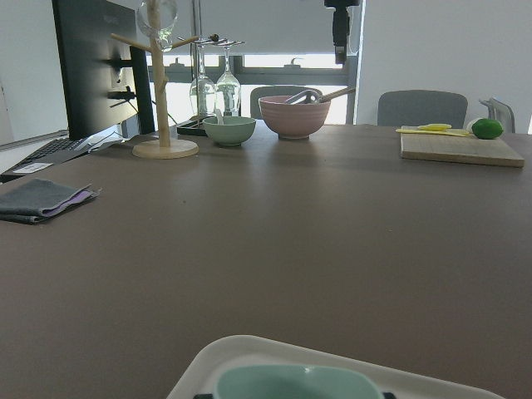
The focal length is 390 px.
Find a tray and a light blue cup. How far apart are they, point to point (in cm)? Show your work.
Tray: at (233, 351), depth ≈ 28.8 cm
Light blue cup: at (276, 381), depth ≈ 19.8 cm
Gap across the image ≈ 3.5 cm
Depth gap = 28.8 − 19.8 = 9.0 cm
Distance = √(gap across the image² + depth gap²) = √(3.5² + 9.0²) = 9.7 cm
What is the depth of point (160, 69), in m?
0.810
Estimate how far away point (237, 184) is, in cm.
67.6
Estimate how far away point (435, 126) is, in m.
1.036
